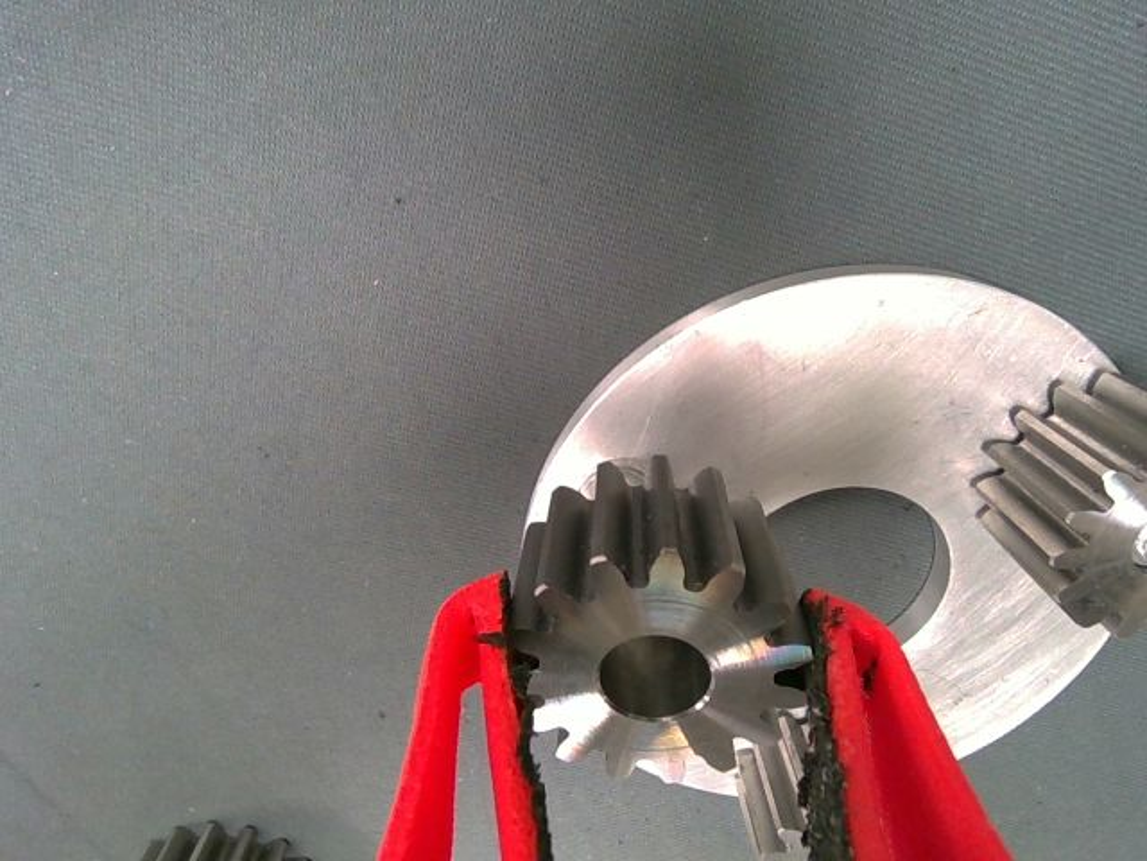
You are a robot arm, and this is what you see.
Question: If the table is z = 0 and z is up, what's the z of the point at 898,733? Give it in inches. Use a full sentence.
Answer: Measured up from the table, the point at 898,733 is at 3.2 in.

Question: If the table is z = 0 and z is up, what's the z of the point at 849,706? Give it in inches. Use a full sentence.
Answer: Measured up from the table, the point at 849,706 is at 3.1 in.

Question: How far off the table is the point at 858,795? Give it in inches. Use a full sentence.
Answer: Relative to the table, the height of the point at 858,795 is 3.5 in.

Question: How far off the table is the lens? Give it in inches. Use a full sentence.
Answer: The lens's height over the table is 5.3 in.

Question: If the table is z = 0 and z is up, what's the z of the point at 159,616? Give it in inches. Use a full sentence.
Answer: Measured up from the table, the point at 159,616 is at 0.0 in.

